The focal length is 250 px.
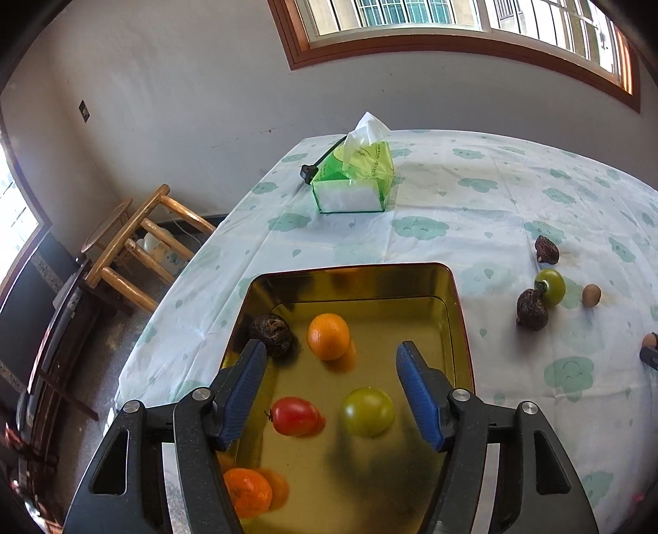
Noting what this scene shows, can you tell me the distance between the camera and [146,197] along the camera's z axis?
5.144 ft

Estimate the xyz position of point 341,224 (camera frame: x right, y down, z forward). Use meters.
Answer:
(0.015, -0.071, 0.328)

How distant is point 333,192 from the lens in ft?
1.064

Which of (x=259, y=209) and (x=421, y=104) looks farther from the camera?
(x=421, y=104)

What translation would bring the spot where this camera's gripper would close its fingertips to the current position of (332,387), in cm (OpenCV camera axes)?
(0.2, 5.4, 6.4)

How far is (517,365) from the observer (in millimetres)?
160

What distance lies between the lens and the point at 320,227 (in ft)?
1.097

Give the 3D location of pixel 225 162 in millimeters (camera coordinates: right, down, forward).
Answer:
(-557, -617, 1156)

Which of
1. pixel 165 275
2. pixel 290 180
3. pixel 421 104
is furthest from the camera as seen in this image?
pixel 421 104

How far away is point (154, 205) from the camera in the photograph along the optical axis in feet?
2.027

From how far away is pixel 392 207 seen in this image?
0.329 m

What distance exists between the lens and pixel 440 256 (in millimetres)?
255

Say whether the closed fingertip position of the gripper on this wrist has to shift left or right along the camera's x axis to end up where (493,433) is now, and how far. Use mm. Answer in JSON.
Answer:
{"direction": "right", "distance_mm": 55}

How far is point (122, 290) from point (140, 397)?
0.416 meters

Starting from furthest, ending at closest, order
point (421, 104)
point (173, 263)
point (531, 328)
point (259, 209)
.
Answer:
point (173, 263), point (421, 104), point (259, 209), point (531, 328)

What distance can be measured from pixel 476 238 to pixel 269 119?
3.352ft

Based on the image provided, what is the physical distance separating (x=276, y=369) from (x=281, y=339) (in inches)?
1.22

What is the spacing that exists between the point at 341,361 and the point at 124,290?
59.9 centimetres

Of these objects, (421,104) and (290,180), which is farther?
(421,104)

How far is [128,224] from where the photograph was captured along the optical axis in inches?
21.02

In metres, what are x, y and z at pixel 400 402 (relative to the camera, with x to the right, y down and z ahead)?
(0.054, 0.095, 0.173)

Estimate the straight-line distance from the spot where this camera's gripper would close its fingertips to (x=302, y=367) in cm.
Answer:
9.6

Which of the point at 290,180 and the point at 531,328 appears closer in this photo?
the point at 531,328

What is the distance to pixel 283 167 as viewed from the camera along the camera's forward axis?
1.685 feet

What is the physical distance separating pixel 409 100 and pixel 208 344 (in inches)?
37.11

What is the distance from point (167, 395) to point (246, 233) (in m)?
0.257

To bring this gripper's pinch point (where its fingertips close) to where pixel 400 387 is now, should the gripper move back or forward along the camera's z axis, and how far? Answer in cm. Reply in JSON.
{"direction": "forward", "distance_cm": 5.0}
